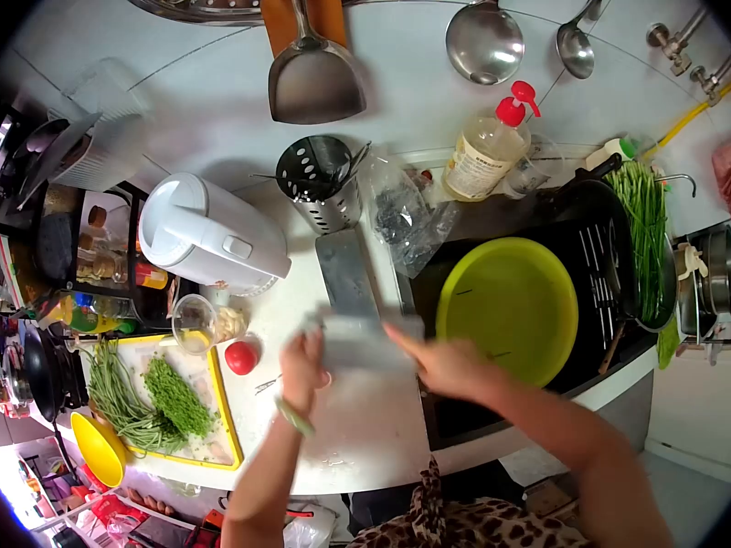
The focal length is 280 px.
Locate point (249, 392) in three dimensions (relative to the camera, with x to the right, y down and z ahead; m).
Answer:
(-0.218, 0.223, 0.462)

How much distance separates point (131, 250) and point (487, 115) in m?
0.526

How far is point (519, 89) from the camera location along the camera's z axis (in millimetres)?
234

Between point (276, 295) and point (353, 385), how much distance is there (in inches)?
8.15

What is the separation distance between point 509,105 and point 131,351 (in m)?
0.829

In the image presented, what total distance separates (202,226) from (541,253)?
61.9 cm

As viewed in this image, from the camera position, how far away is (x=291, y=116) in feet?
0.816

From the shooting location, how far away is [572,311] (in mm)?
513

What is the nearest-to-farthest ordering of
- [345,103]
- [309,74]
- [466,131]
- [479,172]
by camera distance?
1. [309,74]
2. [345,103]
3. [466,131]
4. [479,172]

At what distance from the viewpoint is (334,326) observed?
43.0 cm

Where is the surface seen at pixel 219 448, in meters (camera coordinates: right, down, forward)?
(-0.292, 0.349, 0.424)

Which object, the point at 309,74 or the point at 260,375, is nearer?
the point at 309,74

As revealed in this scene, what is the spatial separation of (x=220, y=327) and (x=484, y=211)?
562 mm

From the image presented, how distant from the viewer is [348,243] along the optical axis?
0.453 meters

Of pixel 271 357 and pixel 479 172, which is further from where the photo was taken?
pixel 271 357

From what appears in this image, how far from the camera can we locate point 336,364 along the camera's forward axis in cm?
44.0

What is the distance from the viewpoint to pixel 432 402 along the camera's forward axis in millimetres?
441

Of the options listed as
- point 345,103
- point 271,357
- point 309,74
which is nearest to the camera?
point 309,74

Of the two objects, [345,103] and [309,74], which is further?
[345,103]

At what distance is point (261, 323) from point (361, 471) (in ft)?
1.102

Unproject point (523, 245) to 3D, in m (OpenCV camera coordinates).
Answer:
(0.333, -0.060, 0.525)

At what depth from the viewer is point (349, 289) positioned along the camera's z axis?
44.1 cm

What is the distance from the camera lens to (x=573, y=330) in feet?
1.674
